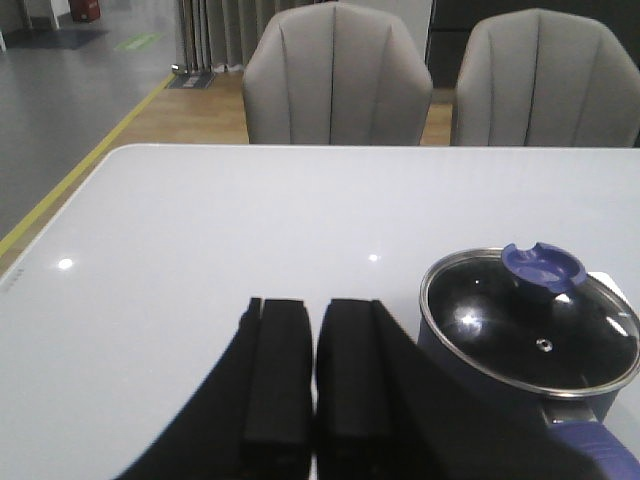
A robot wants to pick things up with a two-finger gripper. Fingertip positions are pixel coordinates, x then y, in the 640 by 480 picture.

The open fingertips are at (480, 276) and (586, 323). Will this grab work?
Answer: Yes

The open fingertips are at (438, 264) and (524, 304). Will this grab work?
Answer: No

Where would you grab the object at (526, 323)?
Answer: [[477, 283], [588, 319]]

